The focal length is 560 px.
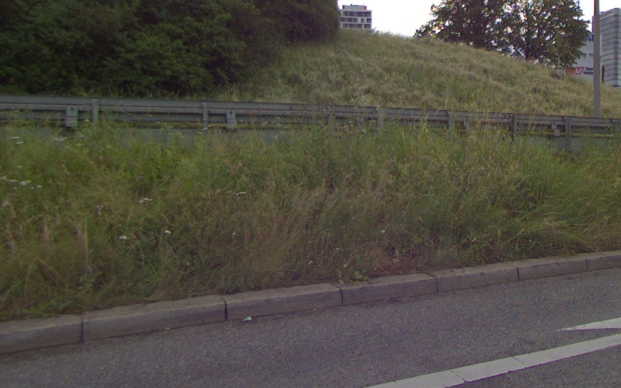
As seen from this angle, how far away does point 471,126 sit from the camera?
8.29m

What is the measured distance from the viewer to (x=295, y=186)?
22.1ft

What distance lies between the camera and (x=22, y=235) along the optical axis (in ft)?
17.5

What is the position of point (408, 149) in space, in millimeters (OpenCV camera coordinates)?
(1306, -557, 7344)

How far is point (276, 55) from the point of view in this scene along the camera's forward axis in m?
29.6

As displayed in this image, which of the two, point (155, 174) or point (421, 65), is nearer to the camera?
point (155, 174)

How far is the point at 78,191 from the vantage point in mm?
6047

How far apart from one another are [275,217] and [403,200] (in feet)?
4.67

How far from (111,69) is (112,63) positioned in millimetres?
829

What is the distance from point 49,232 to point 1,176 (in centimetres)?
146

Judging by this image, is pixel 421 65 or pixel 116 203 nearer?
pixel 116 203

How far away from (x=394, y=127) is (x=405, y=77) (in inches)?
885

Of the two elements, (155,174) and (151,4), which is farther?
(151,4)

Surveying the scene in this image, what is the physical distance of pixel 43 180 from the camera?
6239mm

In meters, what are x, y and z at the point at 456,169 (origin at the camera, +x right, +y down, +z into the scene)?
(1.95, -0.30, 7.32)

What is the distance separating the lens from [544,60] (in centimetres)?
4493

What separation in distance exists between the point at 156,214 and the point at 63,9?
18906 mm

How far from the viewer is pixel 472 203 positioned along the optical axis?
666 centimetres

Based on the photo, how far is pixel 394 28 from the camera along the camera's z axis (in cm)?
4072

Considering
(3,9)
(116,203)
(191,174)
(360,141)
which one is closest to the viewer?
(116,203)

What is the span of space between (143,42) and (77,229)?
1762cm

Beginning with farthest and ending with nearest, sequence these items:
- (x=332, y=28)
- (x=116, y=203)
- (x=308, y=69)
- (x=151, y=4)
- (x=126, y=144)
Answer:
(x=332, y=28), (x=308, y=69), (x=151, y=4), (x=126, y=144), (x=116, y=203)

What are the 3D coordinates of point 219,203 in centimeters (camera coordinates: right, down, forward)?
(-90, 8, 599)
